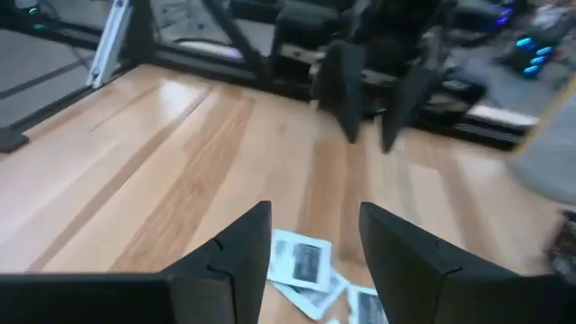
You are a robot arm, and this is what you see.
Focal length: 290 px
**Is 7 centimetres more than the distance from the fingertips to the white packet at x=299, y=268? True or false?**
false

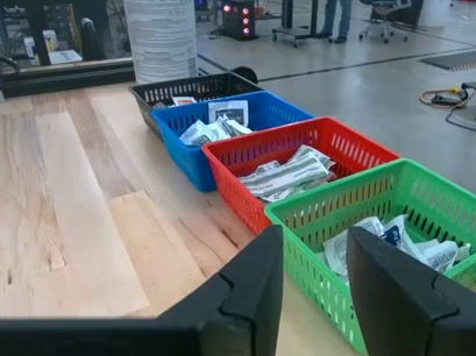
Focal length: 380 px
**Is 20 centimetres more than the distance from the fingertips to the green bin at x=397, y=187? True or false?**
false

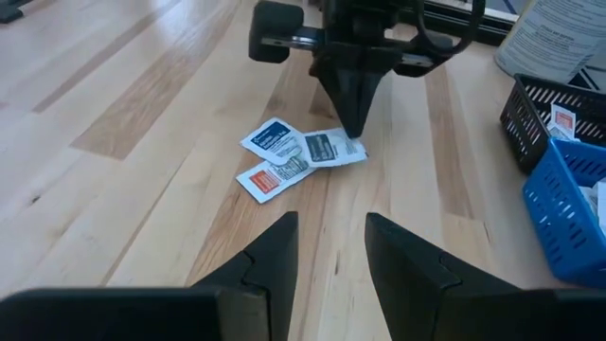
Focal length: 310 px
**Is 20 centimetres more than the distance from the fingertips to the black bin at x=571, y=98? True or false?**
false

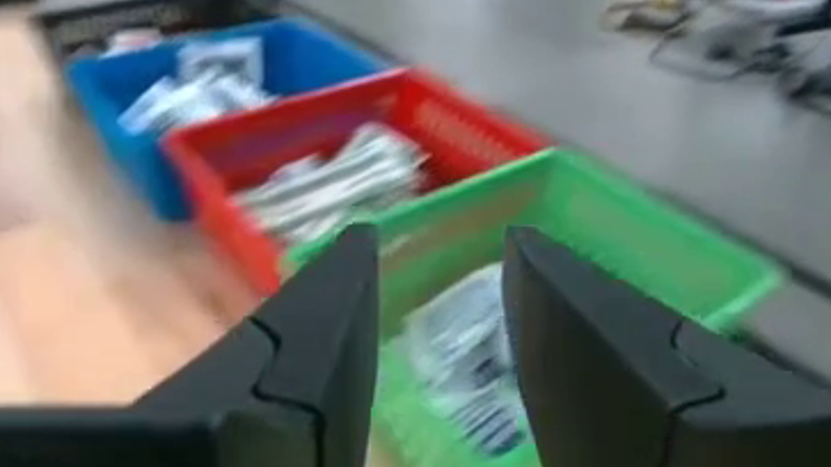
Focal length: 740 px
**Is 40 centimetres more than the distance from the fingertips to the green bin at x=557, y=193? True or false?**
true

